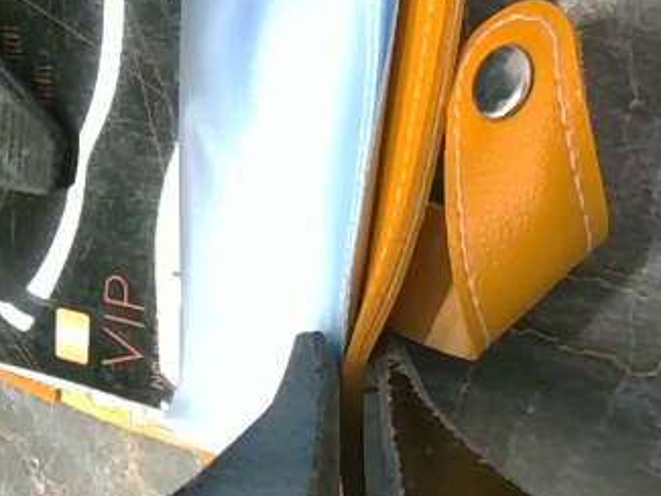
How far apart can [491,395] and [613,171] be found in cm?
4.2

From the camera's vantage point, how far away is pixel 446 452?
9.3 centimetres

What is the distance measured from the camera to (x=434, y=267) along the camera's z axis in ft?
0.44

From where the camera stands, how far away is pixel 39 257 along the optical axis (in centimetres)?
18.6

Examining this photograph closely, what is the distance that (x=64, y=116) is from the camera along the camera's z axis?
0.17 meters

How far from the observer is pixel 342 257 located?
13.9 cm

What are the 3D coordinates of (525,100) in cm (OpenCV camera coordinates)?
(2.6, -2.0, 11.7)

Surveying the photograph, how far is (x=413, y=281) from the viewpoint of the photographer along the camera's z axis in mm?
136

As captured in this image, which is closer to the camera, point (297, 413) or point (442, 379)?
point (297, 413)

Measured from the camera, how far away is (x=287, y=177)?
0.481 ft

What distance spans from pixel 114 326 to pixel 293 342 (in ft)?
0.18

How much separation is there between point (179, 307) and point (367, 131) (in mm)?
57

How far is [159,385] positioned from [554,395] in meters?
0.08

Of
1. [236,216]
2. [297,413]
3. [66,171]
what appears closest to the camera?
[297,413]

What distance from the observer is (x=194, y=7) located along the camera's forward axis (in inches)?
6.21

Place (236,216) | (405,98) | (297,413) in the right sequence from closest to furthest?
1. (297,413)
2. (405,98)
3. (236,216)

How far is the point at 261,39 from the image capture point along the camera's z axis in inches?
5.82

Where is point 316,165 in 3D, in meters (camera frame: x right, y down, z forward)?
(-0.002, -0.013, 0.142)

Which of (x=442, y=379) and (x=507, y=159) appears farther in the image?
(x=442, y=379)

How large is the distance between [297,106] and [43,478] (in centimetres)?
12.7

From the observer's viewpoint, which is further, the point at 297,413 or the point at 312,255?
the point at 312,255

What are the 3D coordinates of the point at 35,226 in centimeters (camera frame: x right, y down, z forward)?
(-6.1, -0.4, 18.5)
